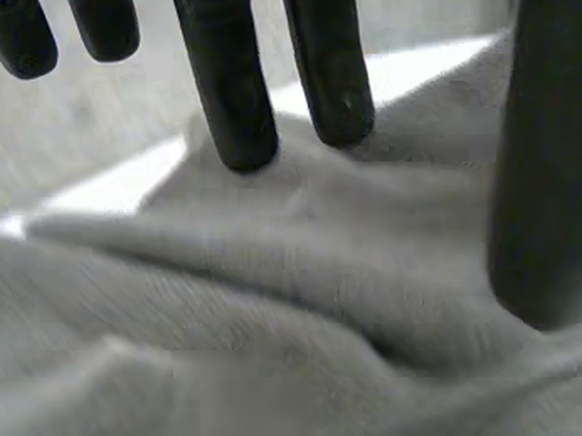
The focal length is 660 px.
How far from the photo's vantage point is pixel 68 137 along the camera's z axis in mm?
745

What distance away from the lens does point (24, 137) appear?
712 millimetres

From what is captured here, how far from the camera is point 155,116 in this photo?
82.2 cm

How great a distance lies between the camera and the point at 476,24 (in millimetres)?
1321

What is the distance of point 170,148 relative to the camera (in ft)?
2.589

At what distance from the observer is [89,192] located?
2.276 feet

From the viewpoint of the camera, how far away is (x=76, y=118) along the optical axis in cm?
75.1
